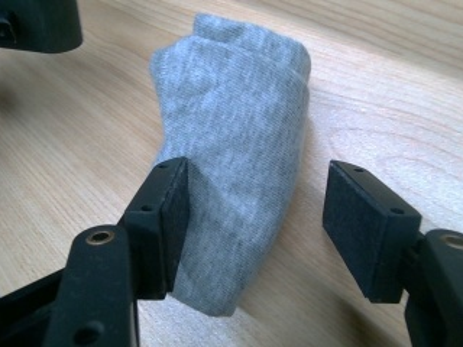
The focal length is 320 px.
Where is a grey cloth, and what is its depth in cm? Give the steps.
Position in the image: (230, 74)
Opposite edges: (230, 20), (230, 314)
Apparent span = 314 - 20 = 294 px
Physical span ≈ 8.0 cm
Depth = focal length · physical span / apparent span = 320 · 8.0 / 294 = 8.7 cm
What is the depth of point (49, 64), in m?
0.191
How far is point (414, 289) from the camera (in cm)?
6.3
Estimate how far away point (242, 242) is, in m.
0.083
